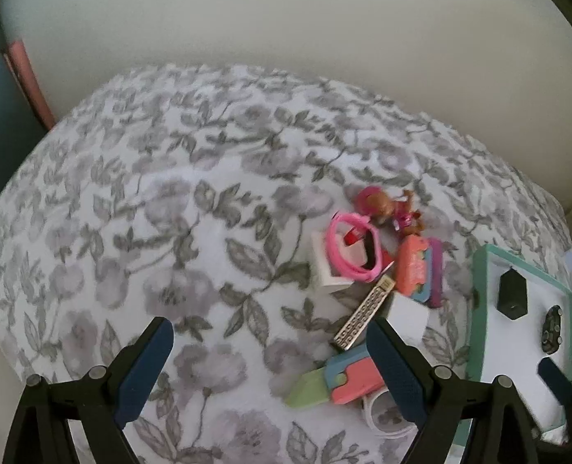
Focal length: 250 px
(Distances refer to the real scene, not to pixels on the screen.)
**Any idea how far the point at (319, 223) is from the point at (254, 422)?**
20.3 cm

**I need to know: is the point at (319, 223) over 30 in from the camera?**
no

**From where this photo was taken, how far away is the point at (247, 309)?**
21.6 cm

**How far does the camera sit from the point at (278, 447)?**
15.4 cm

